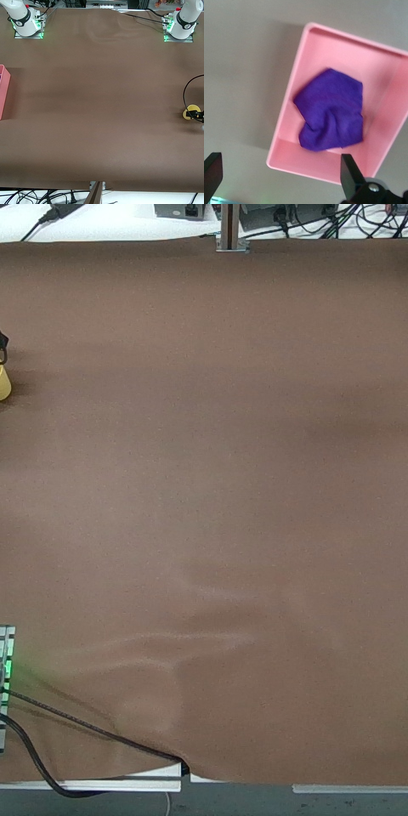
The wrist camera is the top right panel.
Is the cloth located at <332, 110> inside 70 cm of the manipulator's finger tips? yep
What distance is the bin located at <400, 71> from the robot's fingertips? About 0.387 m straight-line.
